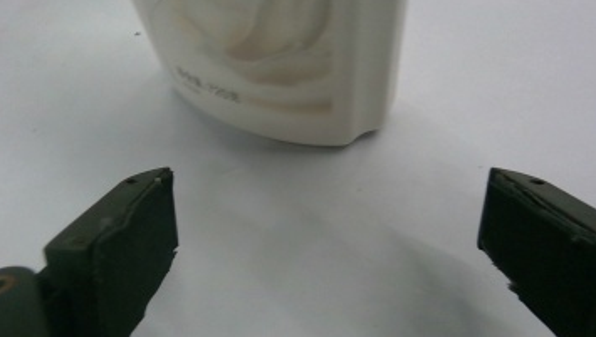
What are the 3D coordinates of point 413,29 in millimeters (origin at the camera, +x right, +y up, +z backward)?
(56, 68, -177)

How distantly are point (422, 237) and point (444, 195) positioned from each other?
0.019 metres

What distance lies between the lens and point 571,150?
13.9 centimetres

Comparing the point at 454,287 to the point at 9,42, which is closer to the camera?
the point at 454,287

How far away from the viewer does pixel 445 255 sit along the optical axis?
0.397ft

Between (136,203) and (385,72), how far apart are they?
8.4 centimetres

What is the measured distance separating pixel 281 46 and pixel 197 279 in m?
0.079

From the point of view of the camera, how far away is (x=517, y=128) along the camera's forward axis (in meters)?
0.146

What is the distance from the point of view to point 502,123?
14.7 cm

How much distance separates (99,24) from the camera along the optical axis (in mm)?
190

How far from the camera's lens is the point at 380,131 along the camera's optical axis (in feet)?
0.484

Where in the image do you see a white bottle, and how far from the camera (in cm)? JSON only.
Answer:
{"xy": [276, 49], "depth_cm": 10.2}

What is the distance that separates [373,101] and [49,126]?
138 millimetres

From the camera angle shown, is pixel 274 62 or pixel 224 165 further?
pixel 224 165

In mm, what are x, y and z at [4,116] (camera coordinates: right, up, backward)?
(-131, 23, -161)

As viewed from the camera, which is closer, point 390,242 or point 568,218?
point 568,218

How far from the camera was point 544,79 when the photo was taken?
0.517 feet

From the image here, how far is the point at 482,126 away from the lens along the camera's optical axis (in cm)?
14.7
